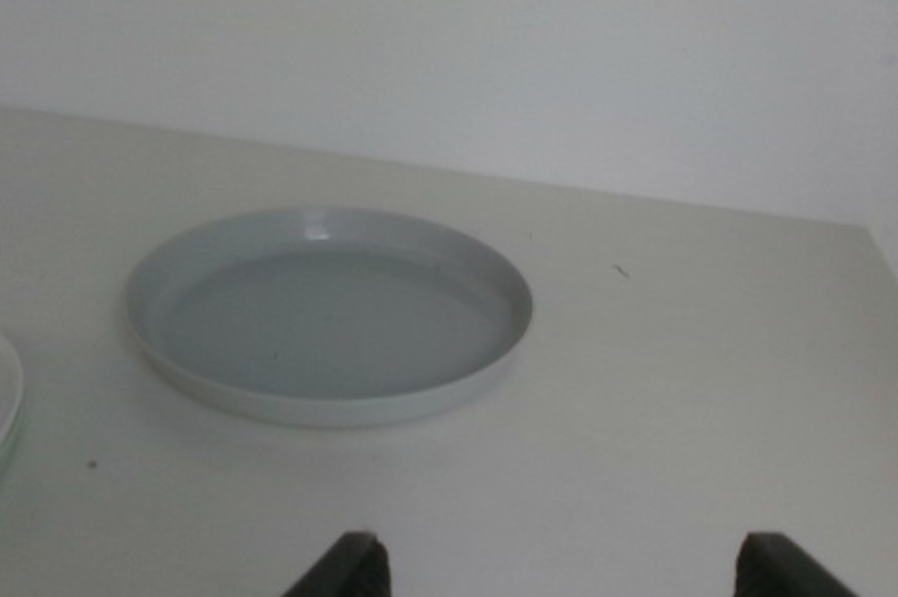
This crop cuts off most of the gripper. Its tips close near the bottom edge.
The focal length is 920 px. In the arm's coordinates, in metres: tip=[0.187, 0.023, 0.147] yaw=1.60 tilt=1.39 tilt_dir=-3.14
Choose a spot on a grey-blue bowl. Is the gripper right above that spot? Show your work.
Grey-blue bowl: pixel (330, 313)
Where the gripper would land: below the image
Gap right in the image ≈ -0.085 m
Gap up in the image ≈ 0.309 m
Image right, in the arm's axes = (cos(yaw), sin(yaw)) = (cos(1.60), sin(1.60)) = (-0.029, 1.000)
Image up, in the arm's axes = (-sin(yaw), cos(yaw)) = (-1.000, -0.029)
Move = gap right × image right + gap up × image up = -0.085 × (-0.029, 1.000) + 0.309 × (-1.000, -0.029) = (-0.307, -0.094) m
Target = tip + move = (0.187, 0.023) + (-0.307, -0.094) = (-0.120, -0.071) m
Length of the move = √((-0.307)² + (-0.094)²) = 0.321 m
Lined up (within 0.02 m)? 0.321 ≥ 0.02, so no
